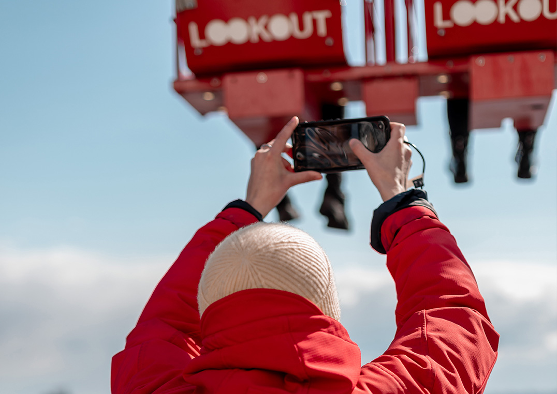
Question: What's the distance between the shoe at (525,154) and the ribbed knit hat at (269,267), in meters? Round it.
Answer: 2.94

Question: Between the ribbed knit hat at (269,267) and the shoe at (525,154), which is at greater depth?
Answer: shoe

